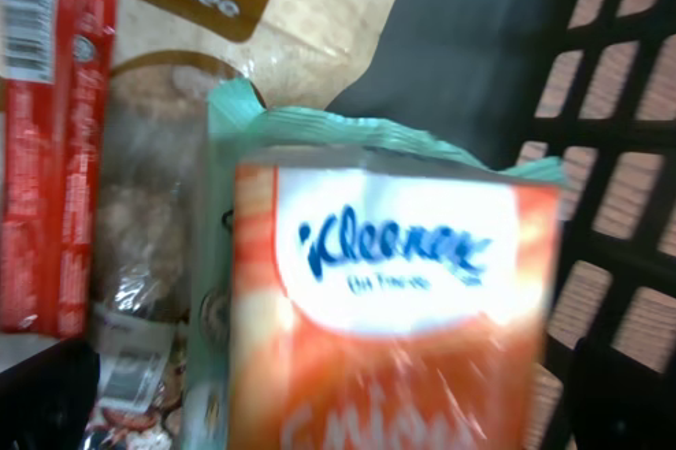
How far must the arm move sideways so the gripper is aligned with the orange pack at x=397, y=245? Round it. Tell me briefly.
Probably 1 centimetre right.
